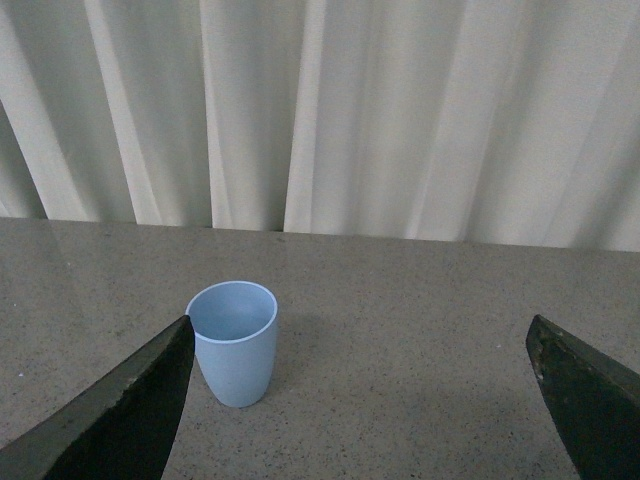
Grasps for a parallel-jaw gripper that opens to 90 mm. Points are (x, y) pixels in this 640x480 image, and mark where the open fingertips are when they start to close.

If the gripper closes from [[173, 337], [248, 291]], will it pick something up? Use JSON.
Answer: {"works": true}

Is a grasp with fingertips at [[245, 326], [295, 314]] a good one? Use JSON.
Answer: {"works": true}

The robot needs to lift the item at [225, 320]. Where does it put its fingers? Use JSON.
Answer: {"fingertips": [[186, 324], [284, 332]]}

